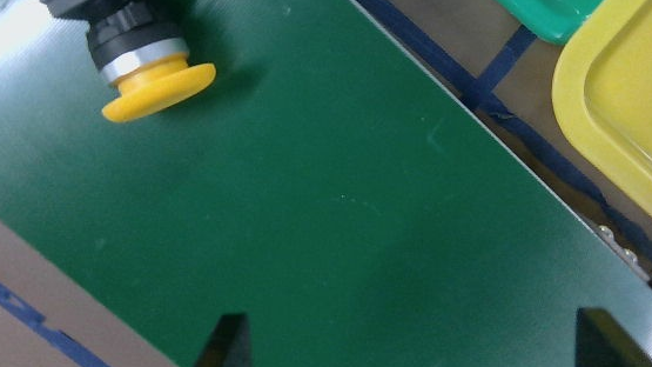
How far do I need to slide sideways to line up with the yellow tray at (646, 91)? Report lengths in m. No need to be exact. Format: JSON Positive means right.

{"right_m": 0.13}

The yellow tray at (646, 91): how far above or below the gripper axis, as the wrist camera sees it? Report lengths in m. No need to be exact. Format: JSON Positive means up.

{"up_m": 0.06}

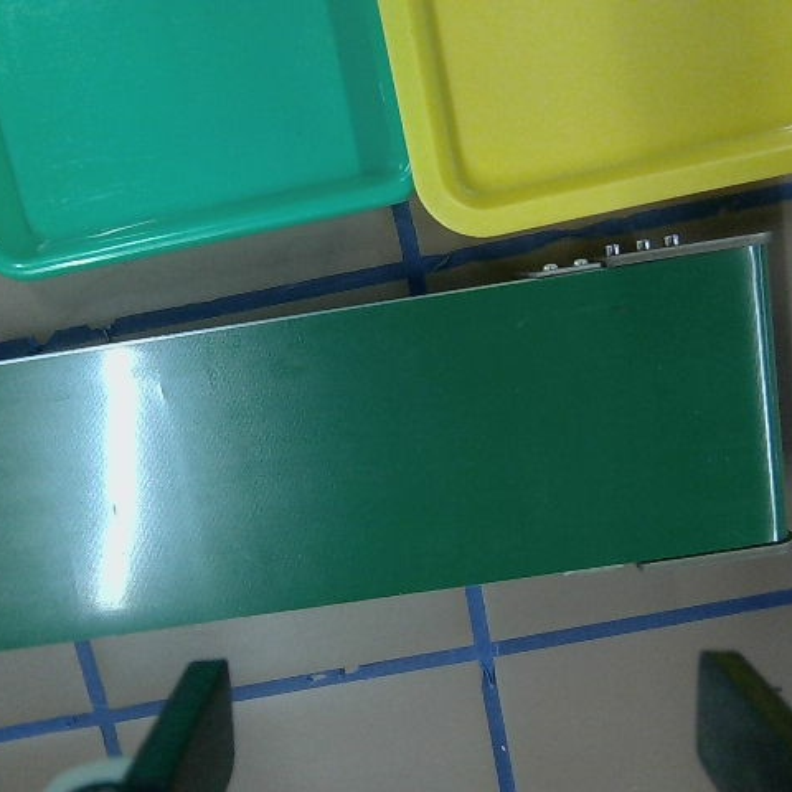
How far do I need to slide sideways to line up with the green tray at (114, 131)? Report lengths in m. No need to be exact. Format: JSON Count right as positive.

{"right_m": -0.17}

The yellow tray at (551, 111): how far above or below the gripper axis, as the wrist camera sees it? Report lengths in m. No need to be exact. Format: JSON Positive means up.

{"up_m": 0.18}

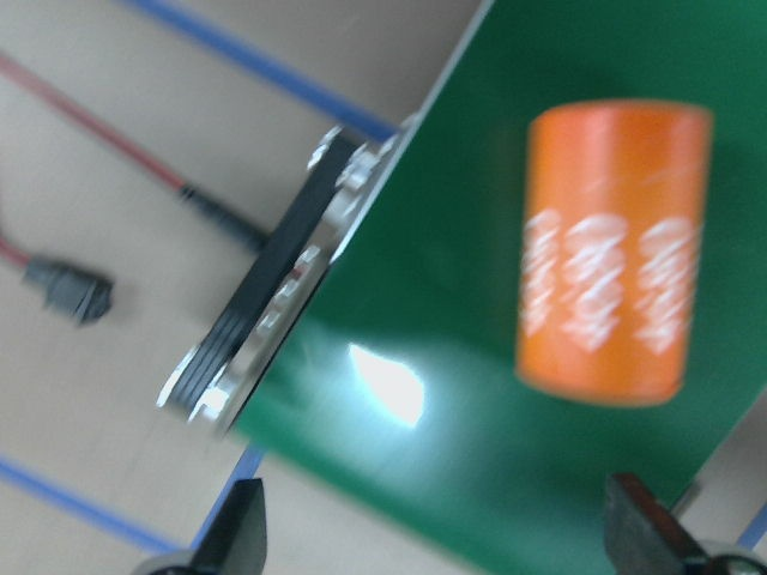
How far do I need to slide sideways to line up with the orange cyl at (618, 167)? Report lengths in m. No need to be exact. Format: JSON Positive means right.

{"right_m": 0.05}

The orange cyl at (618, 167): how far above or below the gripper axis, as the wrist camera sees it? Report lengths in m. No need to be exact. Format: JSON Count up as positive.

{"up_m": 0.09}

